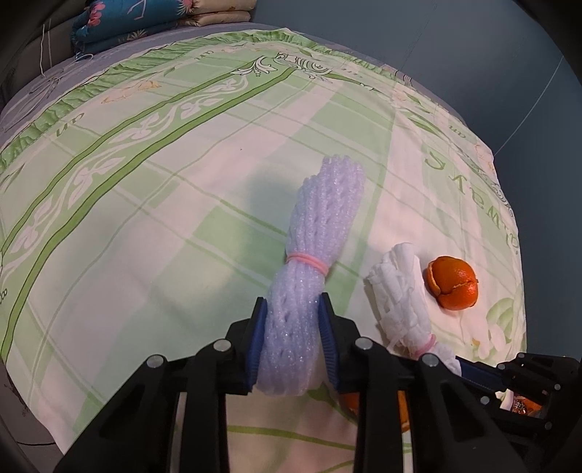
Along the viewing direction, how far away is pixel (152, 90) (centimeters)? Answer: 25.0 cm.
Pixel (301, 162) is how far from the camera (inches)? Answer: 8.7 in.
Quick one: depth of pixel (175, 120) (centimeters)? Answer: 21.5 cm.
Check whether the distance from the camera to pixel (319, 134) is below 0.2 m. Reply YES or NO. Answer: NO.
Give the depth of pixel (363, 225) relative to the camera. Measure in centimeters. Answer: 19.8 cm.
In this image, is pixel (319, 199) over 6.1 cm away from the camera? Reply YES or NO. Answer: YES.
